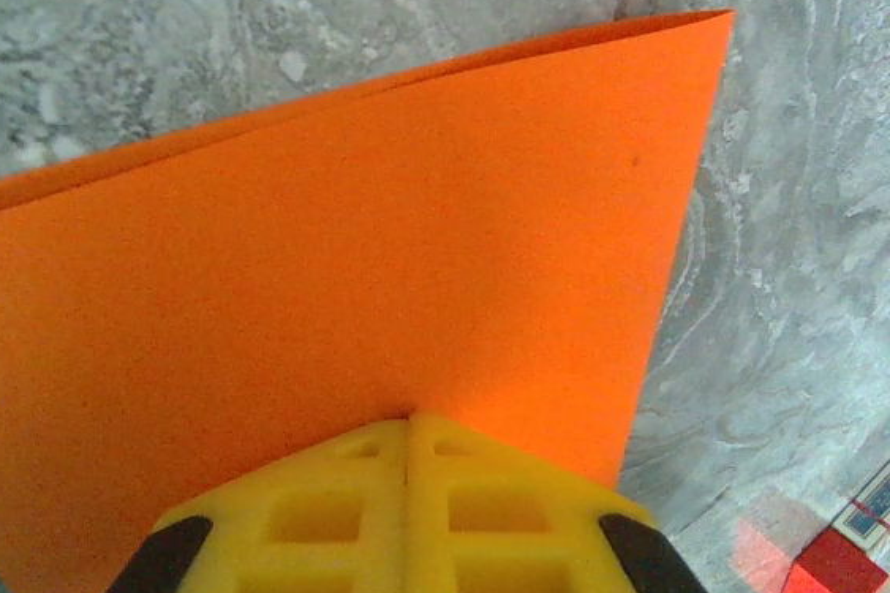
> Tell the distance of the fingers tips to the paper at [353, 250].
Estimated at 0.040 meters.
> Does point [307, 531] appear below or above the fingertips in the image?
Point [307, 531] appears below the fingertips in the image.
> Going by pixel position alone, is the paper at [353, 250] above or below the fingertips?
The paper at [353, 250] appears above the fingertips in the image.
